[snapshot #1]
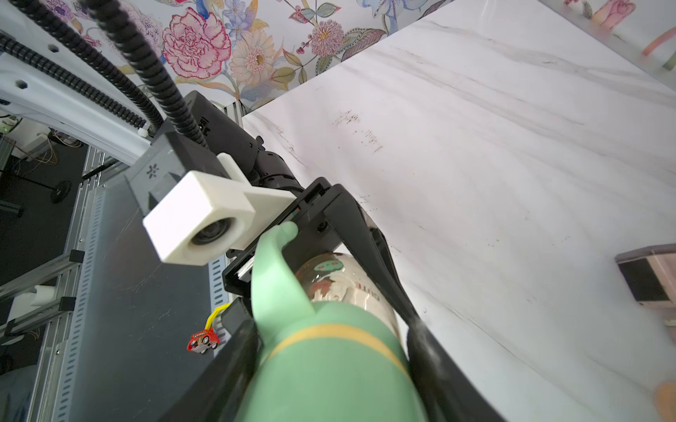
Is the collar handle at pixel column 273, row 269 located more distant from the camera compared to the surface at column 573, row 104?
Nope.
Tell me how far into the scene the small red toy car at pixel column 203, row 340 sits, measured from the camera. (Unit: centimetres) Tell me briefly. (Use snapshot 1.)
Looks like 40.2 centimetres.
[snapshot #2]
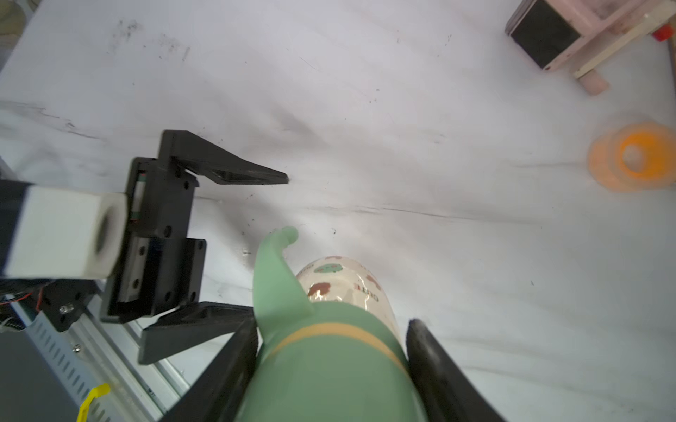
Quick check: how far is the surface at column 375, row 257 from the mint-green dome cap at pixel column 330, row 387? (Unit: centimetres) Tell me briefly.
About 17.7 centimetres.
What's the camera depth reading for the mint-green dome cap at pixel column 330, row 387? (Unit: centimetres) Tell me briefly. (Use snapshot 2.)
Looks like 6.7 centimetres.
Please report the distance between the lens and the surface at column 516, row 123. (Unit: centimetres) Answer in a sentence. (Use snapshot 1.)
That's 41.0 centimetres.
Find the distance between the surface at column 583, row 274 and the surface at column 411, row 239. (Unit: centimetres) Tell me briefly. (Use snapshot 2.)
About 14.5 centimetres, straight-line.
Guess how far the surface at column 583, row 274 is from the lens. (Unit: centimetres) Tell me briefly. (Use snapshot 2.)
20.5 centimetres or so.
